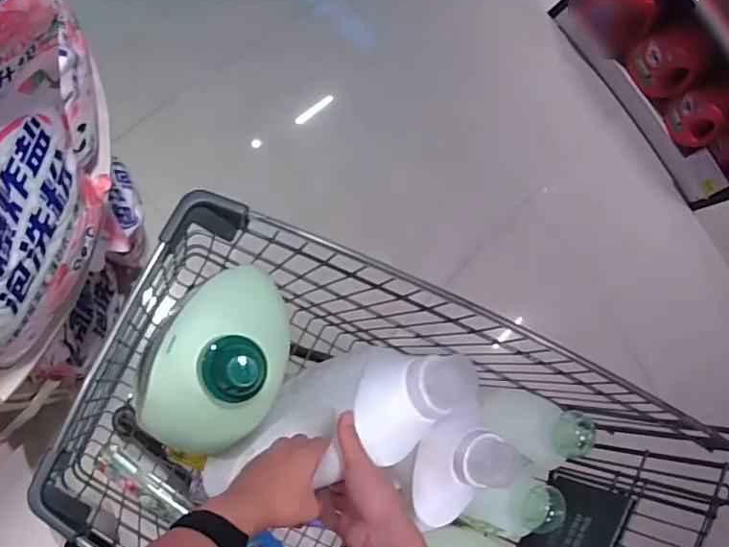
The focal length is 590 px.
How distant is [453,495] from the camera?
23.78 inches

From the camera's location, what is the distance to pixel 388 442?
555mm

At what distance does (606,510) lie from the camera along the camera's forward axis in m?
0.713

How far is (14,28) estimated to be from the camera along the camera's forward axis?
340mm

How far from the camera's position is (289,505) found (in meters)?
0.463

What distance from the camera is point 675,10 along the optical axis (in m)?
1.514

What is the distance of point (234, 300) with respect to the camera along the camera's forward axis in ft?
1.866

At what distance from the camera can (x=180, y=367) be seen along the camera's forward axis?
53.7 cm

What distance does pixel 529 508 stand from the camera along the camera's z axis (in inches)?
25.26
